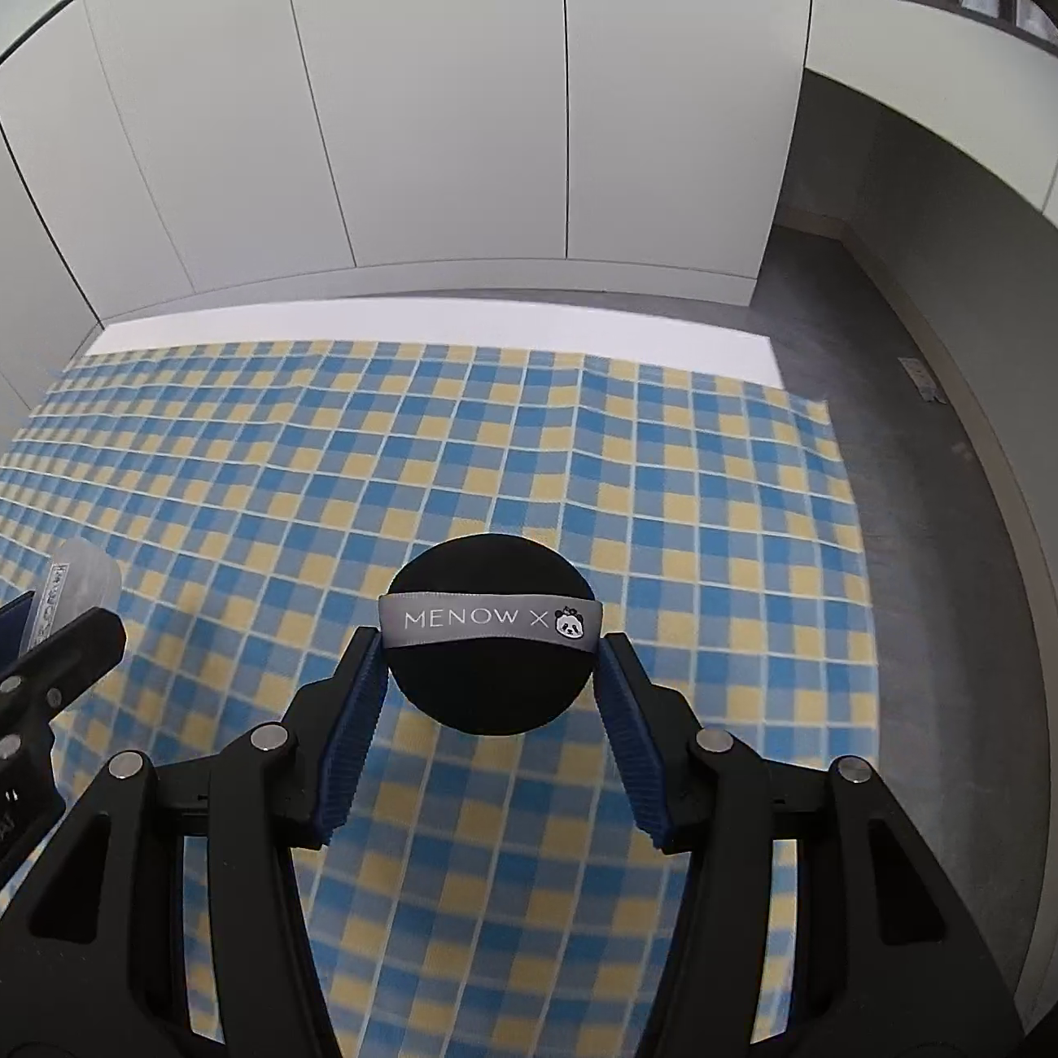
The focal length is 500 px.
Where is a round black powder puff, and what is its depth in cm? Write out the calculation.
Position in the image: (490, 675)
Endpoints: (385, 650), (601, 619)
Size in pixels = sqrt((601 - 385)^2 + (650 - 619)^2) = 218 px
Physical size: about 5.1 cm
Distance = focal length * physical size / size in pixels = 500 * 5.1 / 218 = 11.7 cm
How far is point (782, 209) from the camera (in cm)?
118.7
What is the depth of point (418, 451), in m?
0.229
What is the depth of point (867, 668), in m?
0.155
